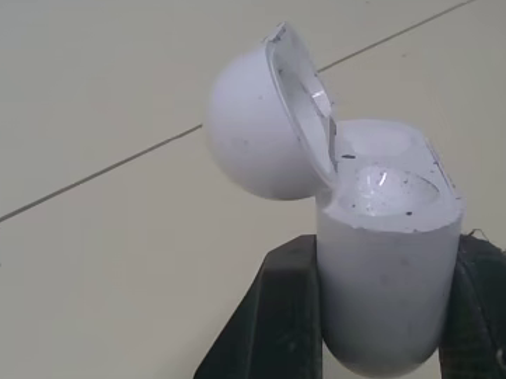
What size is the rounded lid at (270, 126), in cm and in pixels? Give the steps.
Physical size ≈ 2.1 cm
Edges: (239, 58), (303, 196)
Size in pixels = √((303 - 239)² + (196 - 58)²) = 152 px
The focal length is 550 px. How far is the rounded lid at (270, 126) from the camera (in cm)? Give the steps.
Distance = focal length × physical size / size in pixels = 550 × 2.1 / 152 = 7.6 cm
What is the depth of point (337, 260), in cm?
7.6
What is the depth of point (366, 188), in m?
0.08
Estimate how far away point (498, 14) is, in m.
0.42
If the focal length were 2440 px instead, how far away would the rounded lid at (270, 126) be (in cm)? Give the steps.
Distance = focal length × physical size / size in pixels = 2440 × 2.1 / 152 = 33.7 cm
